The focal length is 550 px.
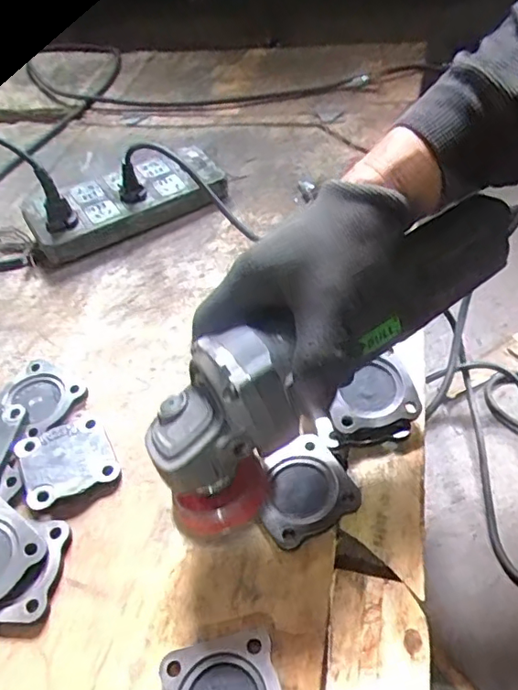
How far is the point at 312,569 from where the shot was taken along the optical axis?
367 mm

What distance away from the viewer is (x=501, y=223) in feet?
1.177

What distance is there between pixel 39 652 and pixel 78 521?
0.288ft

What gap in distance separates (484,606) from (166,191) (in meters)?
0.510

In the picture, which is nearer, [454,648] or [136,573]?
[136,573]

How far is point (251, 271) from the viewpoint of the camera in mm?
315

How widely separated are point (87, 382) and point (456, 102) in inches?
14.34

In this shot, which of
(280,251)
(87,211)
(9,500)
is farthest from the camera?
(87,211)

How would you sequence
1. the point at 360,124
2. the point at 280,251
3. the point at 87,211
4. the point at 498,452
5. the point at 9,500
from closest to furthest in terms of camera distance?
the point at 280,251 → the point at 9,500 → the point at 498,452 → the point at 87,211 → the point at 360,124

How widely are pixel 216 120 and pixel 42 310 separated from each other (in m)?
0.367

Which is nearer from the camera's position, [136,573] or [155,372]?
[136,573]

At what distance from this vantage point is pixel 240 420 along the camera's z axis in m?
0.298

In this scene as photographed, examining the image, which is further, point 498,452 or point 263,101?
point 263,101

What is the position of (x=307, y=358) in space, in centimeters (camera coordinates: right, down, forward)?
(2.6, 0.7, 29.8)

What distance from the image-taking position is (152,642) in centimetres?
35.0

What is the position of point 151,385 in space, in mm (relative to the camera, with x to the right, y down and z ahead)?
(-95, 36, 486)

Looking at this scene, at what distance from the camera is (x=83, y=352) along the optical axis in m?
0.517

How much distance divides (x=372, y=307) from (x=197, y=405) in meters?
0.116

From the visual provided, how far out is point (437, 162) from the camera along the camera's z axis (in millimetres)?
311

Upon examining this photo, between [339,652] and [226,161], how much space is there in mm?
555

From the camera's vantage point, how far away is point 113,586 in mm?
375

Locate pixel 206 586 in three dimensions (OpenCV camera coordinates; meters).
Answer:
(-0.035, 0.161, 0.368)

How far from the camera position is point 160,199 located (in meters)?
0.616
